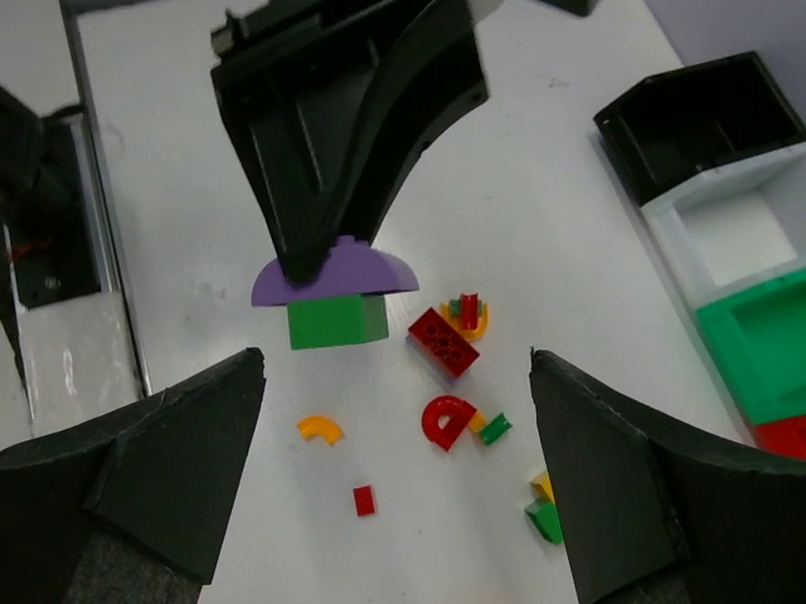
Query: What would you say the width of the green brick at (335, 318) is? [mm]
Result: about 19 millimetres
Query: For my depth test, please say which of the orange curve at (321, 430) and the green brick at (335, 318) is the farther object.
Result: the orange curve
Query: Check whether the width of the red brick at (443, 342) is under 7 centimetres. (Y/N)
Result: Y
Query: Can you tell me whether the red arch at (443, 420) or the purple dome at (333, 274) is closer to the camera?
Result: the purple dome
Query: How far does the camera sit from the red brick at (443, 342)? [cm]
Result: about 45.9 centimetres
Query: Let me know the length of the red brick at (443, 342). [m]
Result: about 0.064 metres
